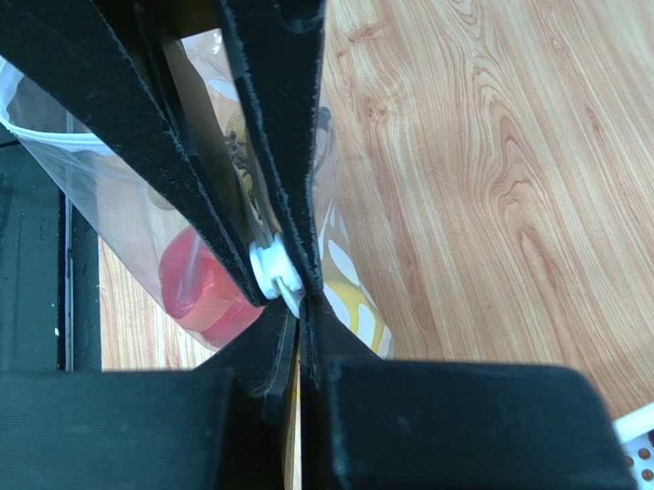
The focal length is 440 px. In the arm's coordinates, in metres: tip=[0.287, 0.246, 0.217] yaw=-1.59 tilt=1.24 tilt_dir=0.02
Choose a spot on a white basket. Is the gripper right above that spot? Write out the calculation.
White basket: pixel (652, 467)
Where the gripper would land: (295, 293)
Offset right in the image ≈ 0.203 m
Offset up in the image ≈ -0.075 m
Image right, in the arm's axes = (cos(yaw), sin(yaw)) = (cos(-1.59), sin(-1.59)) = (-0.019, -1.000)
Image up, in the arm's axes = (-sin(yaw), cos(yaw)) = (1.000, -0.019)
Move = offset right × image right + offset up × image up = 0.203 × (-0.019, -1.000) + (-0.075) × (1.000, -0.019) = (-0.079, -0.202) m
Goal = tip + move = (0.287, 0.246) + (-0.079, -0.202) = (0.208, 0.044) m
Distance to move = √((-0.079)² + (-0.202)²) = 0.217 m
Lined up (within 0.02 m)? 0.217 ≥ 0.02, so no
